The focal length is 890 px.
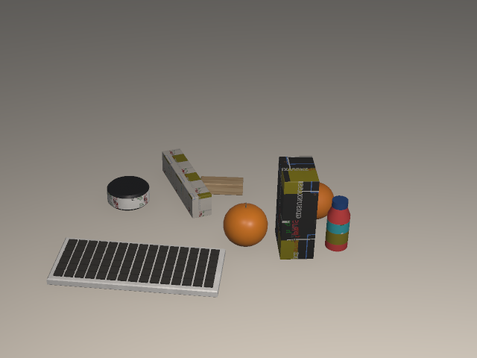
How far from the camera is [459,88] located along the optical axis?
231.0cm

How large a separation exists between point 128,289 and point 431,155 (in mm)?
807

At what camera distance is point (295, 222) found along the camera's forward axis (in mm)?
1603

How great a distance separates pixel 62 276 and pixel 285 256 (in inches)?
15.84

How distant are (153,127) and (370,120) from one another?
52.1cm

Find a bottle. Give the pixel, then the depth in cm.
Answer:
(337, 224), 163.9 cm

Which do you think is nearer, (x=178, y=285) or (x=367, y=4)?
(x=178, y=285)

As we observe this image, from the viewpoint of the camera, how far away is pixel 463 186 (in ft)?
6.18

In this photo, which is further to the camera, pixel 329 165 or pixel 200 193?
pixel 329 165

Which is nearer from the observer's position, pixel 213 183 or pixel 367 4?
pixel 213 183

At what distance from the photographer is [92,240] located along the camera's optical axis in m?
1.65

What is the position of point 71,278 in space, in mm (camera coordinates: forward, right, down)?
(1558, -291, 174)

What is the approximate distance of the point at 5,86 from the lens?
7.417ft

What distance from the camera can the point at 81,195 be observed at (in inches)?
71.62

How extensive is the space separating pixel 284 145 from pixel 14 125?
631 mm

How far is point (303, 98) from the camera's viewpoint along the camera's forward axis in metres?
2.24

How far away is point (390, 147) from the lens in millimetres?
2027

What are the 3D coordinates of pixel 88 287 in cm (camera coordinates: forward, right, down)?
(155.8, -26.3, 19.0)

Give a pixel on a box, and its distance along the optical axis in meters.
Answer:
(187, 183), 1.776 meters
